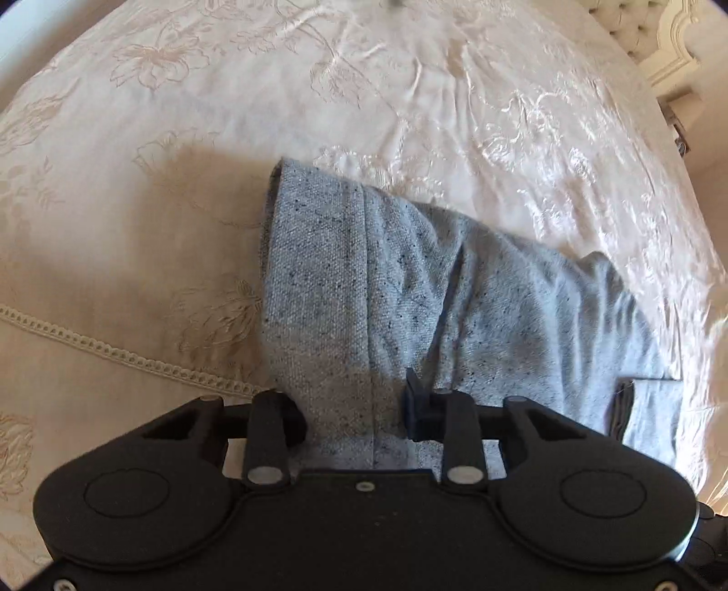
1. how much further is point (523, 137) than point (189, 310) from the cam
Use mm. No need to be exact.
148
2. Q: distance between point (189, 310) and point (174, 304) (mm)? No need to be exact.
8
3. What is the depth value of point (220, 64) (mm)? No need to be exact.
164
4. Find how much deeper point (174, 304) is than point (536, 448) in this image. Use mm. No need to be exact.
71
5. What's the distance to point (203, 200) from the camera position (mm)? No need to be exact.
149
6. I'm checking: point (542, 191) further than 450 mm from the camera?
no
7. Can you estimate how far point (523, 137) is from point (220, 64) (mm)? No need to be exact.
280
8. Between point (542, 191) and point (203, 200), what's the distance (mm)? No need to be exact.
283
